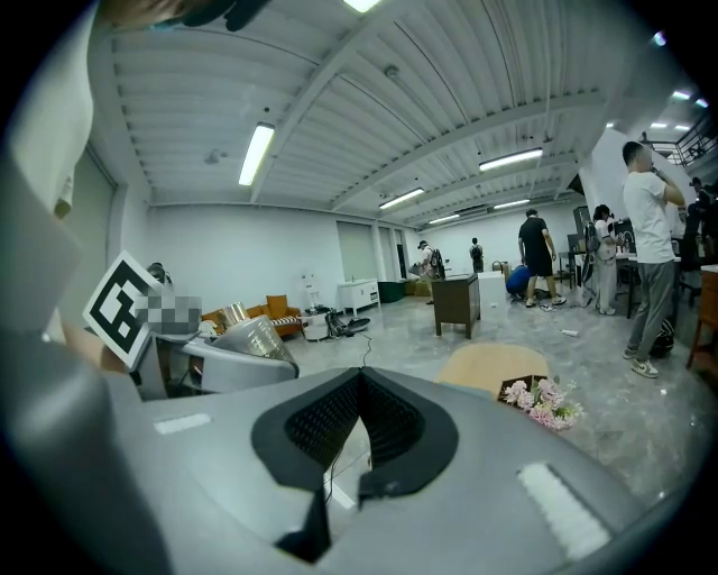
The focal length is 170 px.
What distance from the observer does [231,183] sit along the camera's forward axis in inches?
87.49

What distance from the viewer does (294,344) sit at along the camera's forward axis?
2.55 meters

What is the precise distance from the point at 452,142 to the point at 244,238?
3866 millimetres

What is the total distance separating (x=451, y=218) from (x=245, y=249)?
5978 mm

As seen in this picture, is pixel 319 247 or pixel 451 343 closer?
pixel 451 343

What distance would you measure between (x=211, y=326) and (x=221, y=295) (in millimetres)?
688

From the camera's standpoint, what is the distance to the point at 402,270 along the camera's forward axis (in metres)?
5.97

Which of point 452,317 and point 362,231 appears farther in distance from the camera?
point 362,231

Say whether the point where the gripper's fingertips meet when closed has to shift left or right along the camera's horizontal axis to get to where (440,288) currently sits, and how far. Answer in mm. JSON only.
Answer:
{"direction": "right", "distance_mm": 981}

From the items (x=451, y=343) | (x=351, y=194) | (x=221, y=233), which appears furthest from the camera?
(x=351, y=194)

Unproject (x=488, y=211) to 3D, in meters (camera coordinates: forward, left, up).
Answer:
(4.311, -3.973, 2.307)

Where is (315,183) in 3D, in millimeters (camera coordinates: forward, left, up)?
(2904, 868, 1954)

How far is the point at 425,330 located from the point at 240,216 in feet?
12.96

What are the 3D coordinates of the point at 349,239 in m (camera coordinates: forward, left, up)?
(4.769, 0.336, 1.320)

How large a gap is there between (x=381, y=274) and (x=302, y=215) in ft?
9.86

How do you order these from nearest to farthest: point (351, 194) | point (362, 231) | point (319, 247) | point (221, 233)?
point (221, 233) < point (351, 194) < point (319, 247) < point (362, 231)

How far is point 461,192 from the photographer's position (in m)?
3.80

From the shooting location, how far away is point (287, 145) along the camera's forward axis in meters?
1.76

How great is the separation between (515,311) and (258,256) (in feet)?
15.55

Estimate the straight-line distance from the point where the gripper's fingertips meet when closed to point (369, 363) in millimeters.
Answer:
1818

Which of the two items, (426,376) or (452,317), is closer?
(426,376)

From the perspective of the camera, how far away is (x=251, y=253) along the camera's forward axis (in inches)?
116.47

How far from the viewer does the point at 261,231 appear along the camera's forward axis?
3.10 metres

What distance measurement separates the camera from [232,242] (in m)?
2.73

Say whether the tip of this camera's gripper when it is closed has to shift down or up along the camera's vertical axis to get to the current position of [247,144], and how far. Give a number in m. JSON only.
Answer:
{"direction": "up", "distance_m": 1.838}

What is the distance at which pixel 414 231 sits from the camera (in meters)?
5.92

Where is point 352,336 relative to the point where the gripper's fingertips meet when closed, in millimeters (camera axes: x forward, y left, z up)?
(2515, 125, -753)
